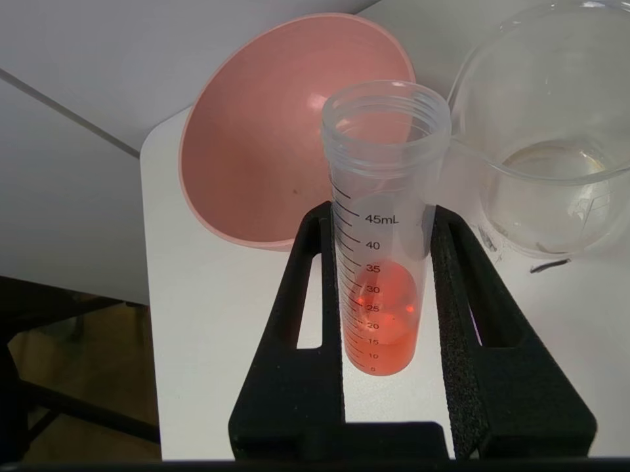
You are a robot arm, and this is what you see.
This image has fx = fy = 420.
How much deeper does pixel (185, 33) sit in the image than pixel (372, 235)? Answer in a sentence.
From the camera, pixel (185, 33) is more distant than pixel (372, 235) by 220 mm.

What's the distance to pixel (533, 433) from the camera position? Answer in a sentence.
From where the picture was taken, pixel (533, 433) is about 61 mm away.

From this vantage point, how far off is pixel (613, 417)? Answer in a sentence.
Relative to the camera, pixel (613, 417) sits at a depth of 195 mm.

How far does the camera sit from pixel (182, 347)? Answer in a sentence.
The distance between the camera and pixel (182, 347) comes out to 324 mm.

